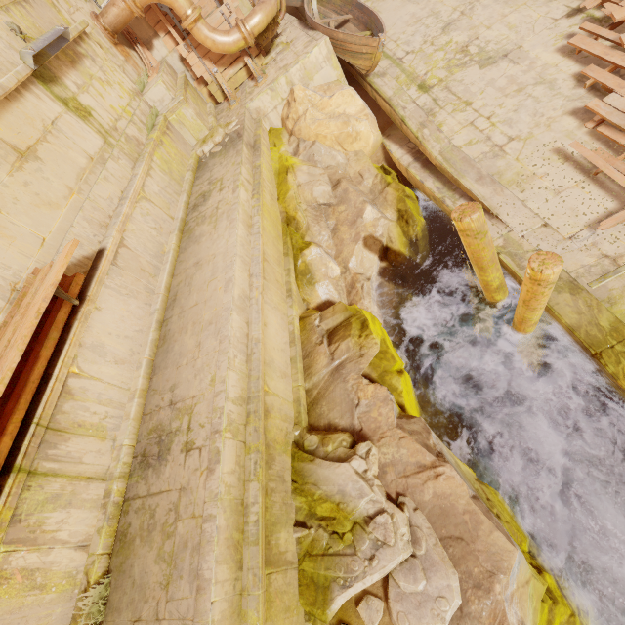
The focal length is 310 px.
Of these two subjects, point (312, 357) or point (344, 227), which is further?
point (344, 227)

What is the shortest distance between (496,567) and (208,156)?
32.4 ft

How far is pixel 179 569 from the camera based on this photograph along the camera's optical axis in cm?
309

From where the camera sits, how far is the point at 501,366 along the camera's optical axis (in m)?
5.83

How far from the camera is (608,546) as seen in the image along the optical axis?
425 cm

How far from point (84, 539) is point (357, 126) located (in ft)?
32.0

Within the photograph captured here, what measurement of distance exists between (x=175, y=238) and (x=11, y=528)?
5102 mm

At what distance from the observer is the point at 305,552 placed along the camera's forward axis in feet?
12.3

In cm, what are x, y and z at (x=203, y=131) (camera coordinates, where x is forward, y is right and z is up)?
(882, -307, 511)

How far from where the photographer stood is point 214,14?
8852mm

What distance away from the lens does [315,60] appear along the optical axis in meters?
8.61

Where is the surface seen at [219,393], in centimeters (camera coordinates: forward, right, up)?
(397, -119, -102)

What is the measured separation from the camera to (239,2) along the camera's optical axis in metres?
9.09

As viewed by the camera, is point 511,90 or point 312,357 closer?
point 312,357

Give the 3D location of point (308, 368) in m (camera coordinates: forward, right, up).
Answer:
(5.40, -0.08, -0.97)

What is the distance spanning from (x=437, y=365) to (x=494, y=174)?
13.2 feet

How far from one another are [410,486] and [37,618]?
4047 millimetres

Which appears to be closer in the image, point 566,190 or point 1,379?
point 1,379

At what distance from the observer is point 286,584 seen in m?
3.44

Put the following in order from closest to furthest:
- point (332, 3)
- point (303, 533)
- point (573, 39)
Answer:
point (303, 533), point (573, 39), point (332, 3)

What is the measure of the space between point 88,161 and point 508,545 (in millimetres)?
8577

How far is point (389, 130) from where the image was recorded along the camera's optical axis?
8.83 metres

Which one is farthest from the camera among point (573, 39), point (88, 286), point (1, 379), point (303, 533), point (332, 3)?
point (332, 3)
